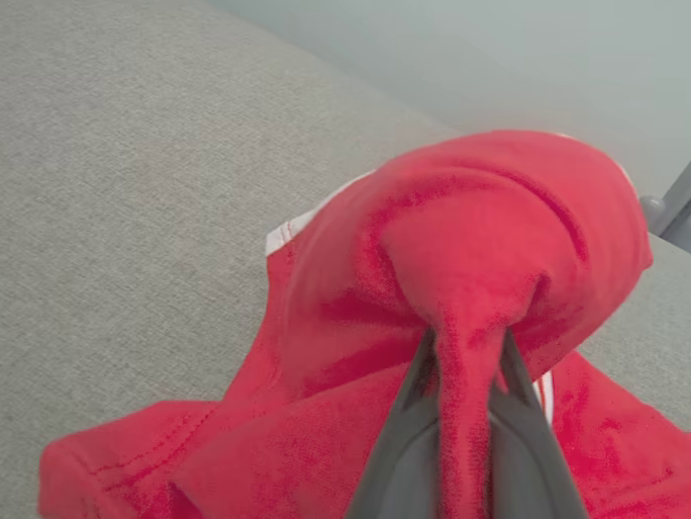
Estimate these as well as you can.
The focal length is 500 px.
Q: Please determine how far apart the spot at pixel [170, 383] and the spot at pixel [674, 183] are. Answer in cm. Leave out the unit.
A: 62.2
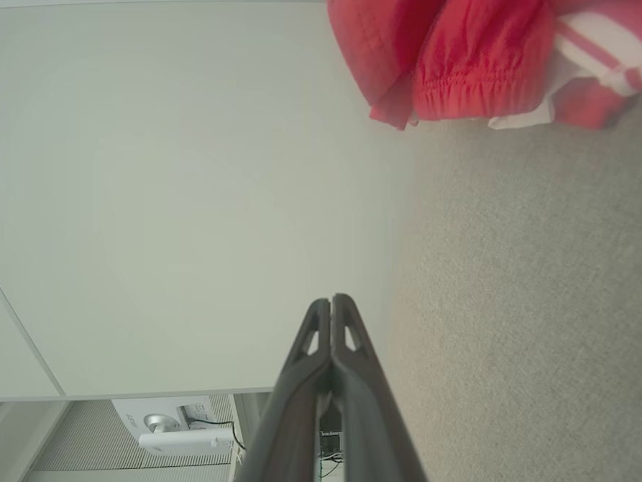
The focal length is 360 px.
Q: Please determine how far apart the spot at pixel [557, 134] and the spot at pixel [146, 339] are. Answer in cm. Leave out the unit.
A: 92.9
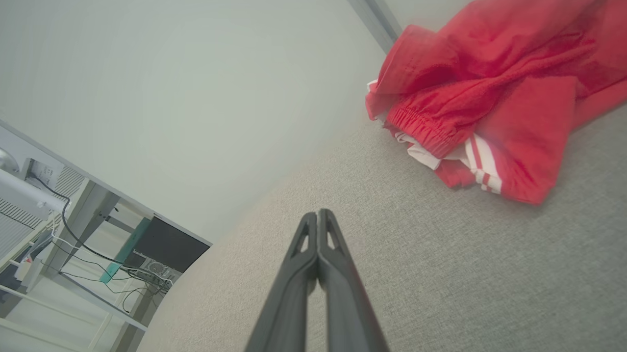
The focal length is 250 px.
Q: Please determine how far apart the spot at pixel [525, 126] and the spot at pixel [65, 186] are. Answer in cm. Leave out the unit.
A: 137.5
